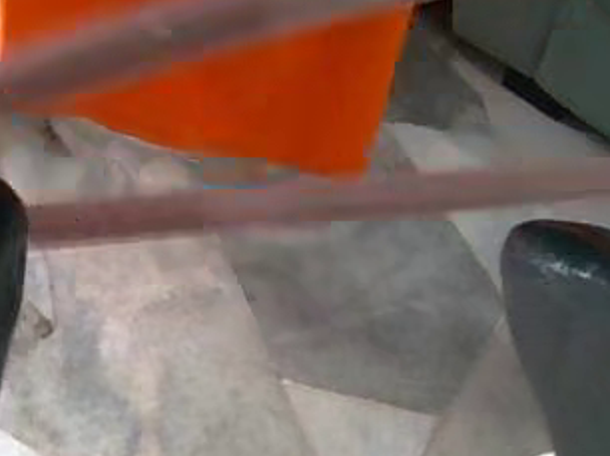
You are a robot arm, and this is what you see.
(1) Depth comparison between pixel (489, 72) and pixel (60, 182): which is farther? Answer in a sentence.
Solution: The more distant is pixel (489, 72).
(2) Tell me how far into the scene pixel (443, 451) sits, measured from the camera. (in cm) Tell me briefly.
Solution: Roughly 85.9 centimeters.
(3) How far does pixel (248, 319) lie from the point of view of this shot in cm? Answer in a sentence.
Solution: It's 89.7 centimeters away.
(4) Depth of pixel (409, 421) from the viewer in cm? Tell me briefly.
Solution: Maybe 86.8 centimeters.
